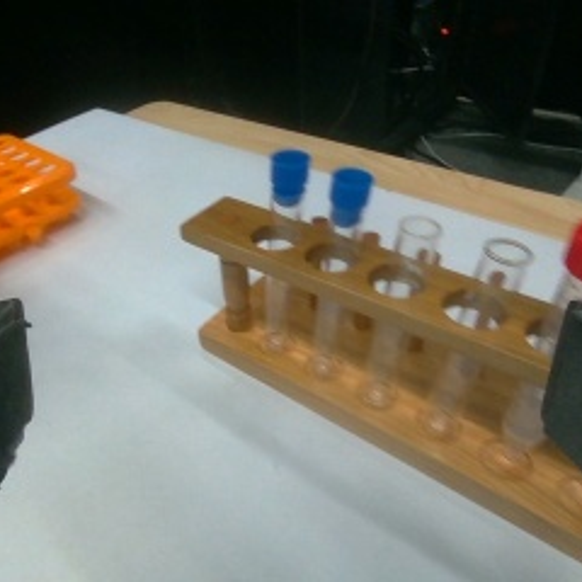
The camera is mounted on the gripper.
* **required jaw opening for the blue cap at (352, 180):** 1.5 centimeters.
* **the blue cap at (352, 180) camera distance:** 20.1 centimeters.
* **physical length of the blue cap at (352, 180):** 2.3 centimeters.
